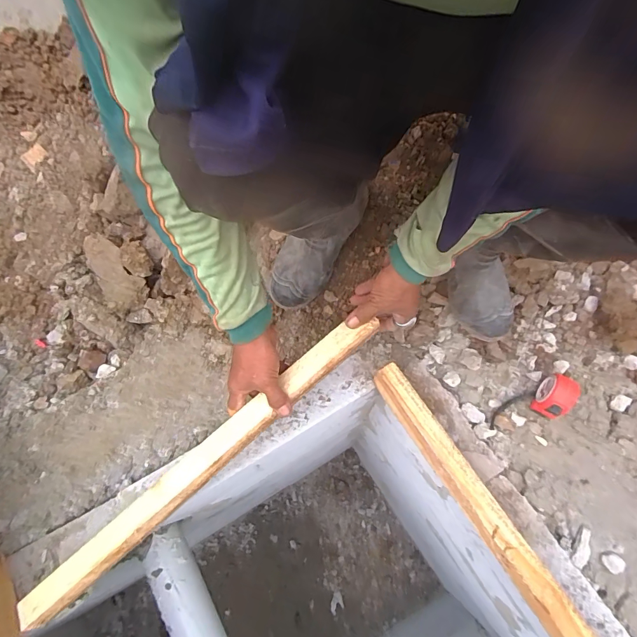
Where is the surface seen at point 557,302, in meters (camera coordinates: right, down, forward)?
(0.418, -0.028, 0.646)

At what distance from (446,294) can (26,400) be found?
2.561ft

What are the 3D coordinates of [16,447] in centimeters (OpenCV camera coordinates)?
(-50.8, 21.8, 62.5)

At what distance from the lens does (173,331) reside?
0.687m

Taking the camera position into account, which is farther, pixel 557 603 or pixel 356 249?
pixel 356 249

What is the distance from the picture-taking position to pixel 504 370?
632mm

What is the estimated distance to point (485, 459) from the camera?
58.1 centimetres

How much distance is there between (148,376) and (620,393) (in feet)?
2.605

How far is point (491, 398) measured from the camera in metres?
0.620

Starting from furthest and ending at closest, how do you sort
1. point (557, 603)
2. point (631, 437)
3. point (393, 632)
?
point (393, 632), point (631, 437), point (557, 603)

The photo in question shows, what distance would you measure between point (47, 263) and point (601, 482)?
39.53 inches

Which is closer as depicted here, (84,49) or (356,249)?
(84,49)

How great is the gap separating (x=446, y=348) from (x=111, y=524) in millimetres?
583

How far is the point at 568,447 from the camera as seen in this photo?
22.68 inches

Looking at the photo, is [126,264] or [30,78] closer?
[126,264]

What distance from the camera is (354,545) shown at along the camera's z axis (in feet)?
5.969

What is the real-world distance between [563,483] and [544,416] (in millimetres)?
100

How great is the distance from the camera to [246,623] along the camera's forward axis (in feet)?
5.394

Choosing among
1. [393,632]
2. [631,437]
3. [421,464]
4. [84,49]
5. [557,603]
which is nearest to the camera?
[84,49]

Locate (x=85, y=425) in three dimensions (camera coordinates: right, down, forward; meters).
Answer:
(-0.398, 0.183, 0.634)

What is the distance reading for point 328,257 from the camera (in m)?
0.652

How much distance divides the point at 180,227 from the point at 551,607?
2.091 feet

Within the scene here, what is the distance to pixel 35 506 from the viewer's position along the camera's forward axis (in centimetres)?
57.7
